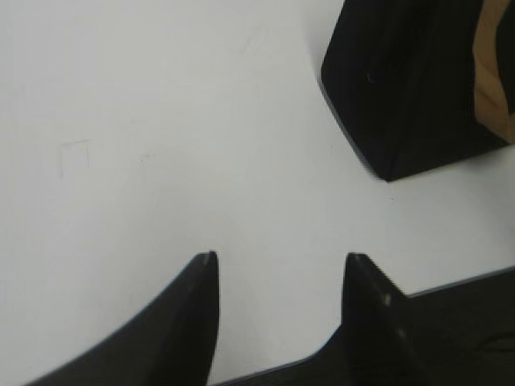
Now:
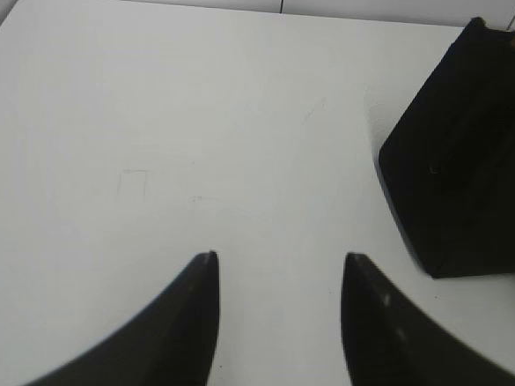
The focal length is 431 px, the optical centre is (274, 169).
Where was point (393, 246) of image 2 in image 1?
[346, 160]
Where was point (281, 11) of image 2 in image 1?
out of view
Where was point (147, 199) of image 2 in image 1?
[94, 169]
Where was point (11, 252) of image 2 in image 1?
out of view
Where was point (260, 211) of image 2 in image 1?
[211, 156]
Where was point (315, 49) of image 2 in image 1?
out of view
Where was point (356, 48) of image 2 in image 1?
out of view
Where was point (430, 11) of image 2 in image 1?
out of view
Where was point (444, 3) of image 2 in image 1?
out of view
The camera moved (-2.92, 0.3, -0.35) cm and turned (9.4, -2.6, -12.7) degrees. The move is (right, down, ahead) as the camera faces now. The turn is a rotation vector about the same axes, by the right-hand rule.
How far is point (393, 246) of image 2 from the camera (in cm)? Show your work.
Same point in image 1: (346, 160)
Lens distortion: small
Corrected for the turn = (346, 160) rotated by (-9.4, 2.6, 12.7) degrees = (360, 250)
Disparity in x = 360 − 393 = -33 px
Pixels from centre = 360 − 274 = 86 px
Depth = (focal length × move right − pixels from centre × move ahead) / disparity = (431 × (-2.92) − 86 × (-0.35)) / (-33) = (-1258.52 − (-30.1)) / (-33) = -1228.42 / (-33) = 37.2 cm
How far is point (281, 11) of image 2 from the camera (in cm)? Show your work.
Same point in image 1: out of view, so can't triangulate
Depth by eye ≈ 65.0 cm
